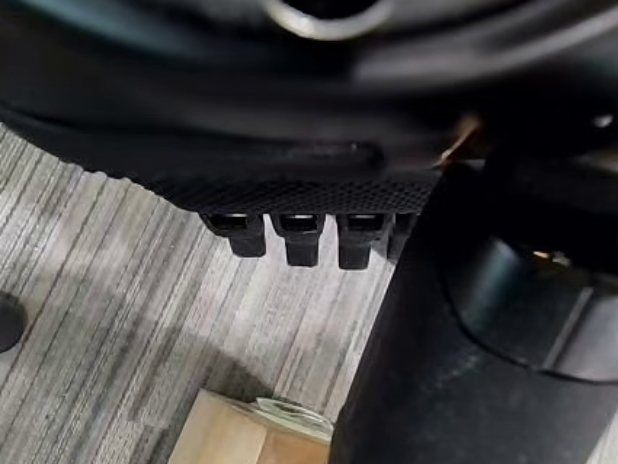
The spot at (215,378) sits 57 centimetres from the camera.
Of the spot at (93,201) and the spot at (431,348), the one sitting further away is the spot at (93,201).
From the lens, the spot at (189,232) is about 57 centimetres away.
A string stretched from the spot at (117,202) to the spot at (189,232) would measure 9 centimetres.
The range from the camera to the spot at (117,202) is 53 centimetres.
